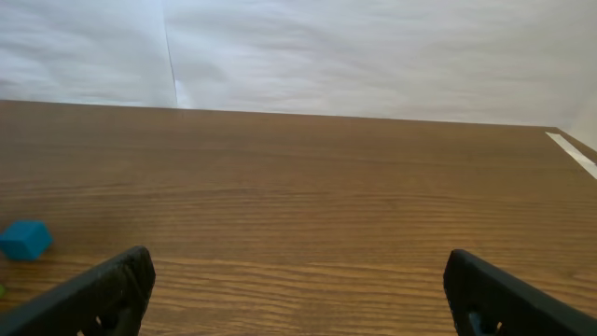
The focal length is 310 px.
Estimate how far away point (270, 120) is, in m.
0.61
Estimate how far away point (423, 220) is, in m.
0.38
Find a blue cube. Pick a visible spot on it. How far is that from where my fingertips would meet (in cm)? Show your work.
Where the fingertips would meet: at (297, 265), depth ~ 9.9 cm
Blue cube: at (24, 239), depth ~ 28.9 cm
Forward = object depth - fingertip depth = 28.9 - 9.9 = 19.0 cm
Right of the fingertips ~ -26.0 cm
Down from the fingertips ~ 3.4 cm
Distance = sqrt(forward**2 + right**2 + down**2) = sqrt(19.0**2 + (-26.0)**2 + 3.4**2) = 32.4 cm
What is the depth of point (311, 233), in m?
0.35
